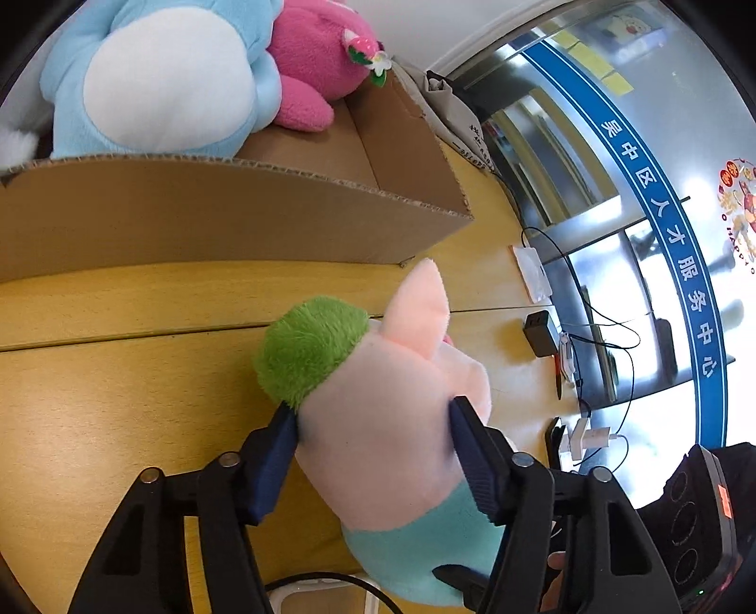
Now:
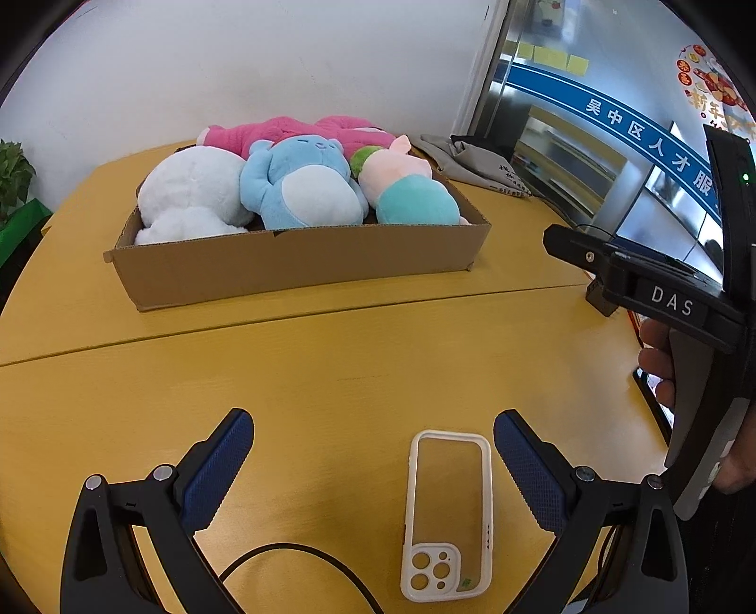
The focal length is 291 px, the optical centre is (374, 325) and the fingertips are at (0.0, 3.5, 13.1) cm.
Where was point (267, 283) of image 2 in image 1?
[25, 266]
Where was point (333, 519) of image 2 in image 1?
out of view
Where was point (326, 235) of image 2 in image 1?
[116, 173]
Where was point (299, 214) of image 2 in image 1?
[97, 116]
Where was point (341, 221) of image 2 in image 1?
[183, 139]
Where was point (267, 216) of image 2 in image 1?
[57, 116]
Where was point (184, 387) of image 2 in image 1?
out of view
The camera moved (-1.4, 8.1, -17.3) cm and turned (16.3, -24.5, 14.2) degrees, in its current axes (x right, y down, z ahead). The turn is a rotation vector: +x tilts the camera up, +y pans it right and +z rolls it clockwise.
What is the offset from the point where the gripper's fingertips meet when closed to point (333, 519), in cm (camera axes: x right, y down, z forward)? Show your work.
Match in image 1: out of view, so can't triangulate
Estimated depth ~ 18.3 cm
Right of the camera ~ -3.1 cm
Down from the camera ~ 14.7 cm
Offset = (right, down, depth) - fingertips = (-3.1, 14.7, 18.3) - (0.0, 3.5, 13.1) = (-3.1, 11.2, 5.2) cm
Between the fingers? no
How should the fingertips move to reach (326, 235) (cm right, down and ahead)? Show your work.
Match in image 1: (116, 173)
Lens distortion: significant, but it mostly cancels in the depth
Corrected for the turn = (116, 173) rotated by (-16.3, 24.5, -14.2) degrees = (282, 323)
Parallax in y = 323 - 235 = 88 px
Pixels from centre = 323 - 325 = -2 px
Depth = (focal length * move down - pixels from centre * move ahead) / parallax = (291 * 8.1 - (-2) * (-17.3)) / 88 = (2357.1 - 34.6) / 88 = 2322.5 / 88 = 26.4 cm
Right of the camera ~ -4.6 cm
Down from the camera ~ -8.5 cm
Offset = (right, down, depth) - fingertips = (-4.6, -8.5, 26.4) - (0.0, 3.5, 13.1) = (-4.6, -12.0, 13.3) cm
Between the fingers? no
